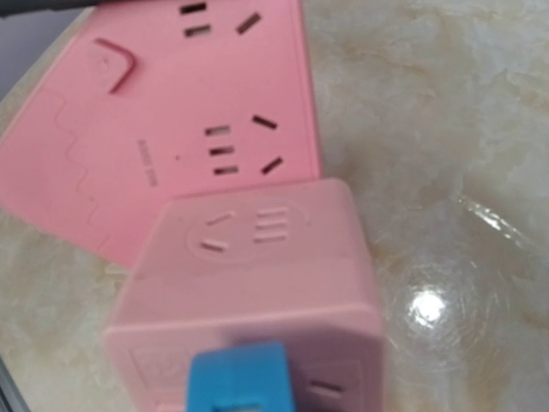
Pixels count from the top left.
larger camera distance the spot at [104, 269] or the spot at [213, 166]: the spot at [104, 269]
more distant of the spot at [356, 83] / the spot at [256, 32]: the spot at [356, 83]
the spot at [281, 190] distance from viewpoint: 12 centimeters
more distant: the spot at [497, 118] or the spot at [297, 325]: the spot at [497, 118]
